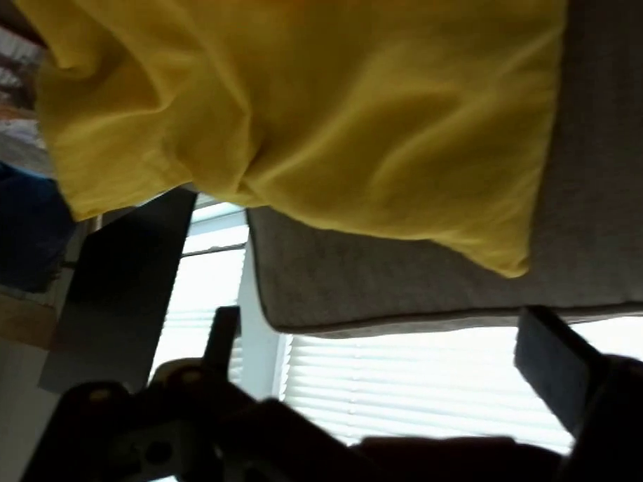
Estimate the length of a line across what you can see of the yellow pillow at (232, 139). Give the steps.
True span ≈ 34.7 cm
Opposite edges: (43, 139), (550, 139)
Span in the image = 550 - 43 = 507 px
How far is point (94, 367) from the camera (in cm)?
92.2
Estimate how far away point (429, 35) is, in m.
0.27
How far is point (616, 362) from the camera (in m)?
0.12
